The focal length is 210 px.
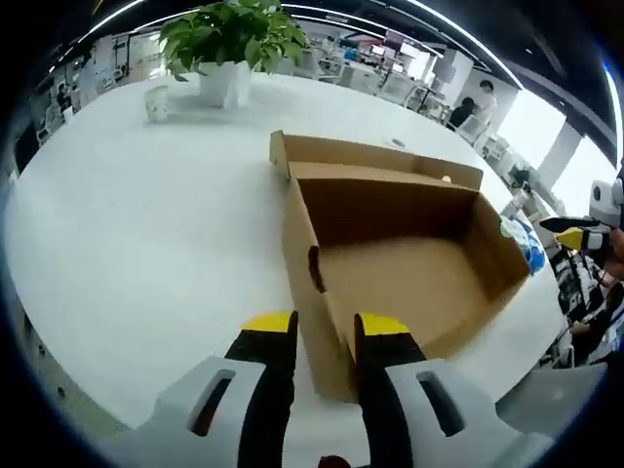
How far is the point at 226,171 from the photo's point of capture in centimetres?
27.0

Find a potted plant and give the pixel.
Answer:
(228, 44)

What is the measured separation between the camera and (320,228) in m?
0.209

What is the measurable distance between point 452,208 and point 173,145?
476mm

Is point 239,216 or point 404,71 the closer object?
point 239,216

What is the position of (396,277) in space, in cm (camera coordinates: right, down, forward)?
(8.5, 5.7, 21.7)

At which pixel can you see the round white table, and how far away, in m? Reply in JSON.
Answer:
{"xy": [145, 244], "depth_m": 0.168}

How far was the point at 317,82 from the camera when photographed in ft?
2.651

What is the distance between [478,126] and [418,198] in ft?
10.414

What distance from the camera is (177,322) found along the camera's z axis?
0.444 feet

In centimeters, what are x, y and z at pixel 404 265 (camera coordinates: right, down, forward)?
(10.0, 4.7, 23.1)

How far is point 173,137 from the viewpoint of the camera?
300mm

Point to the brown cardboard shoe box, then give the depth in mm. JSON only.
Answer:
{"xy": [409, 278], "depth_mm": 221}

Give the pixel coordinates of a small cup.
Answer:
[157, 101]

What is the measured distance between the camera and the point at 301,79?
0.787 metres

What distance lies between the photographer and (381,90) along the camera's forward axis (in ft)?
6.673

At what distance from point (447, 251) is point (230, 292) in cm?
29.1

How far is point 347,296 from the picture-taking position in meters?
0.190

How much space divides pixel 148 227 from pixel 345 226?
23.2 centimetres

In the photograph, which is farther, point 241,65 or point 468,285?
point 241,65

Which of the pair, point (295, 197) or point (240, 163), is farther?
point (240, 163)
